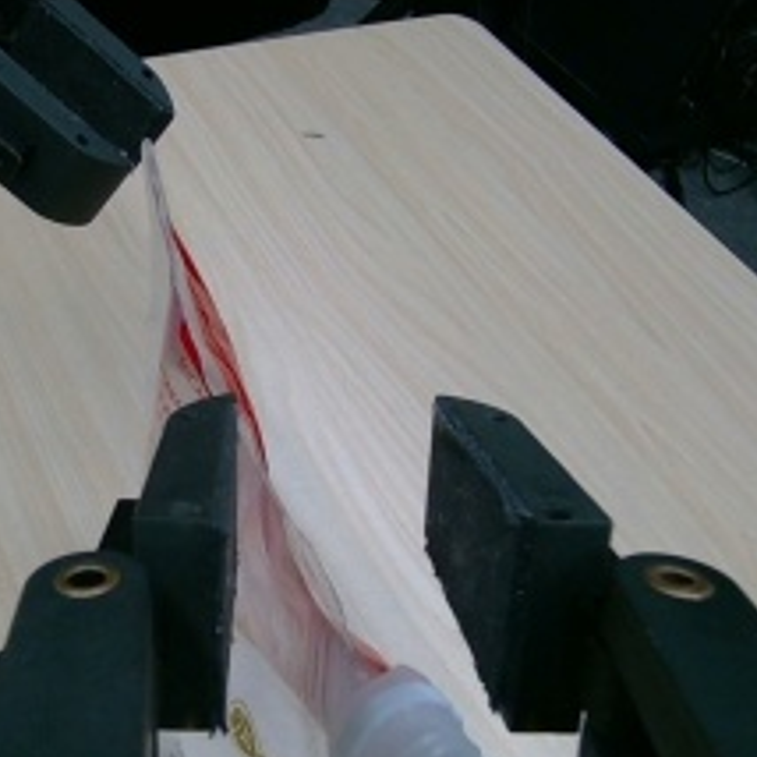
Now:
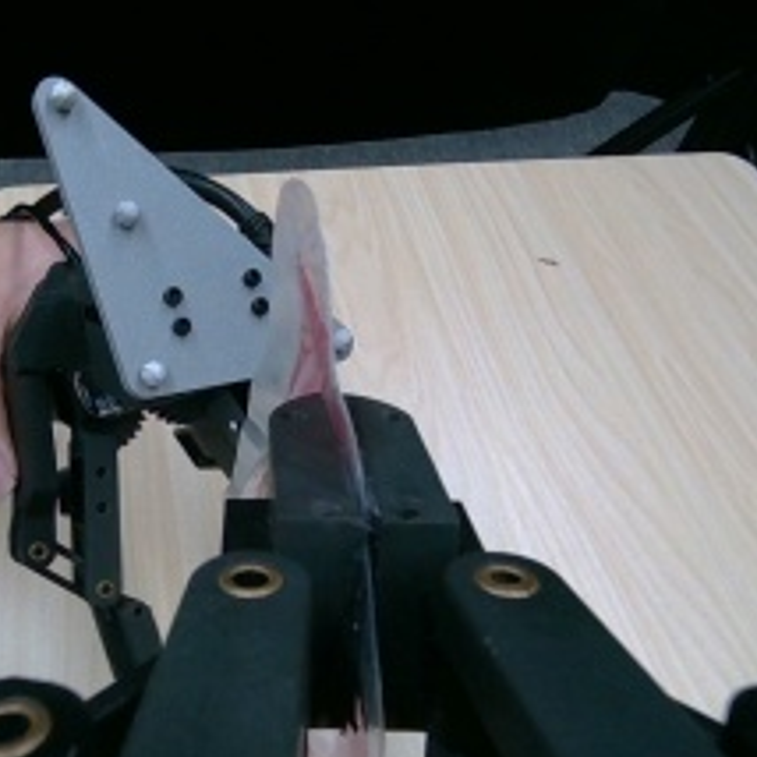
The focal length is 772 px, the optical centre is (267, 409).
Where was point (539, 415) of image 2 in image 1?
[338, 285]
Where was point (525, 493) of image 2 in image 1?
[341, 362]
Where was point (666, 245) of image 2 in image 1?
[419, 105]
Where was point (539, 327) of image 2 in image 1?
[318, 200]
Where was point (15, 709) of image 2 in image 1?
on the gripper
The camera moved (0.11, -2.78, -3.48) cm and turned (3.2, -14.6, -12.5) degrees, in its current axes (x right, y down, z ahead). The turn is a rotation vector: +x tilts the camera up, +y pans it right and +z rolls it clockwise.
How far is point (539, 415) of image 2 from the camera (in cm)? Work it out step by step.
Same point in image 1: (338, 285)
Lens distortion: small
Without the rotation = (338, 285) rotated by (-3.2, 14.6, 12.5) degrees = (566, 364)
Parallax in y = 364 − 415 = -51 px
Pixels from centre = 364 − 409 = -45 px
Depth = (focal length × move down − pixels from centre × move ahead) / parallax = (772 × (-2.78) − (-45) × (-3.48)) / (-51) = (-2146.16 − 156.6) / (-51) = -2302.76 / (-51) = 45.2 cm
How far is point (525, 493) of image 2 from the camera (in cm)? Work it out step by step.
Same point in image 1: (341, 362)
Lens distortion: small
Without the rotation = (341, 362) rotated by (-3.2, 14.6, 12.5) degrees = (552, 444)
Parallax in y = 444 − 493 = -49 px
Pixels from centre = 444 − 409 = 35 px
Depth = (focal length × move down − pixels from centre × move ahead) / parallax = (772 × (-2.78) − 35 × (-3.48)) / (-49) = (-2146.16 − (-121.8)) / (-49) = -2024.36 / (-49) = 41.3 cm
